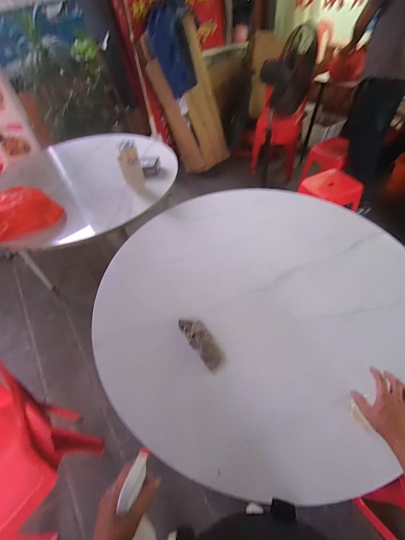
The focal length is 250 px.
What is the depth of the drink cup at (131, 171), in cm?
126.2
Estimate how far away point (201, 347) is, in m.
0.76
